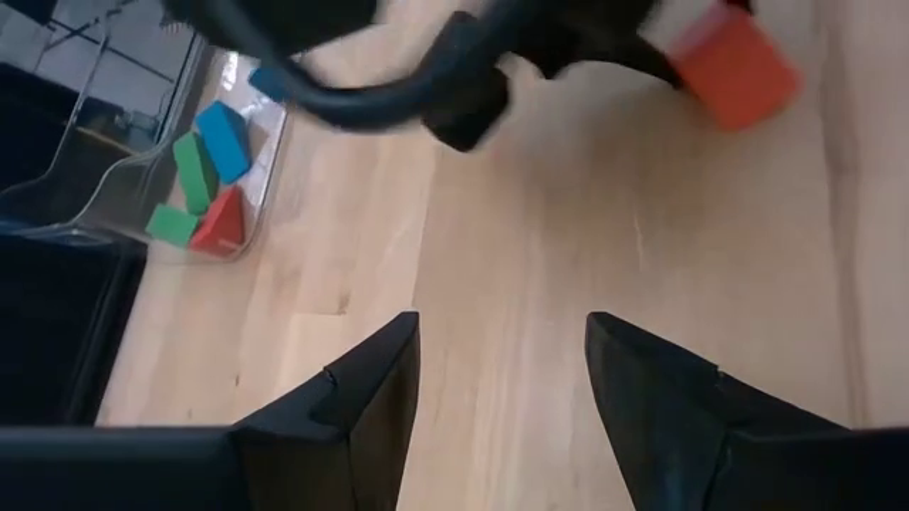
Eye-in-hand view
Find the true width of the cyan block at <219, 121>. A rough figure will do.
Around 3 cm, I'd say.
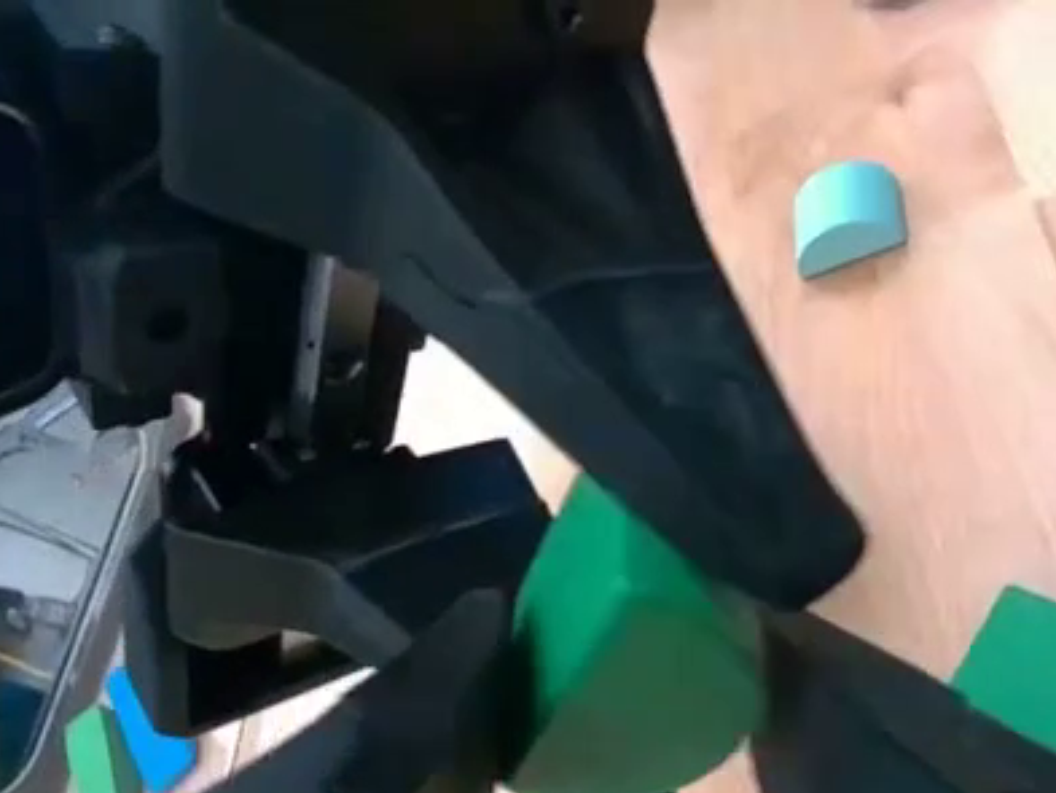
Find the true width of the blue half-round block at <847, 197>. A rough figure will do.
Around 3 cm, I'd say.
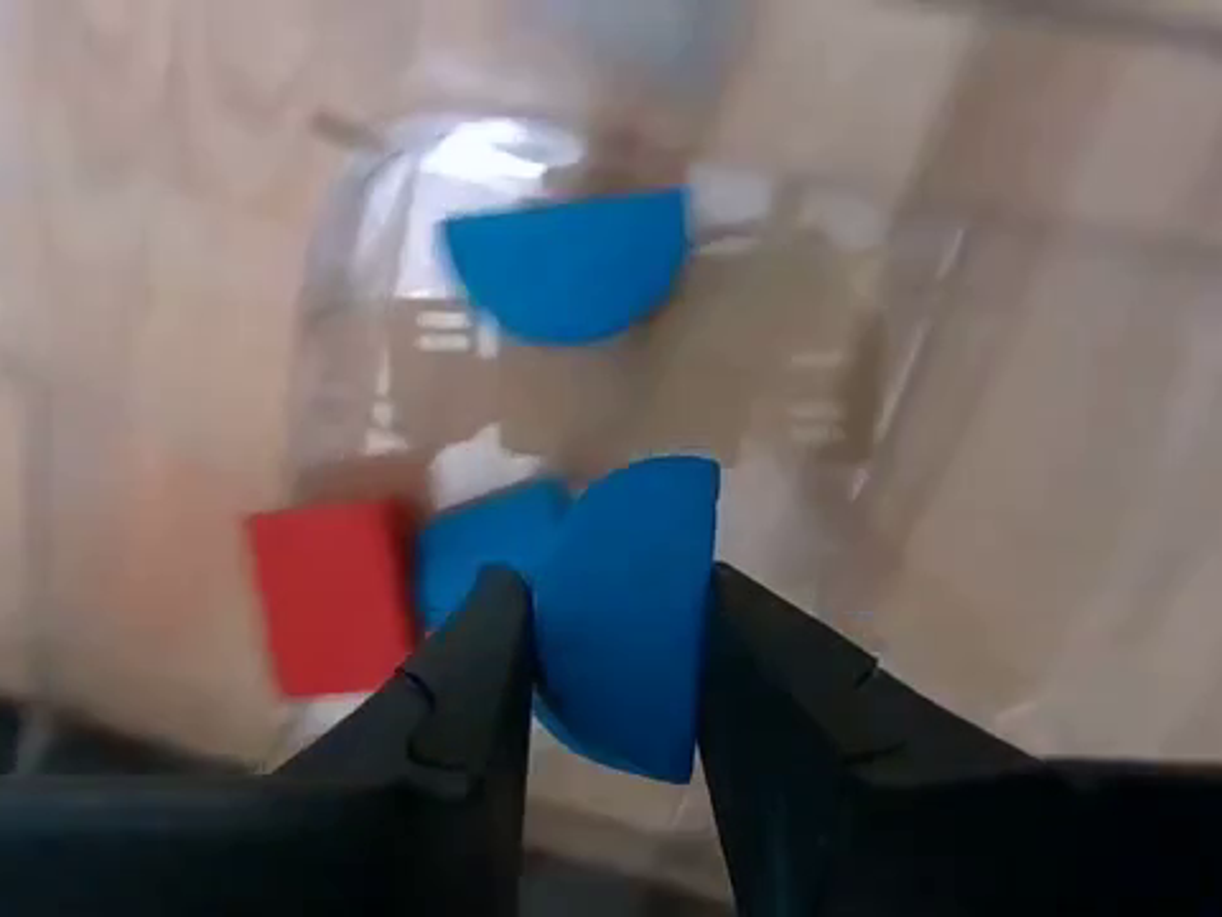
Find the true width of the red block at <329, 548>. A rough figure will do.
Around 3 cm, I'd say.
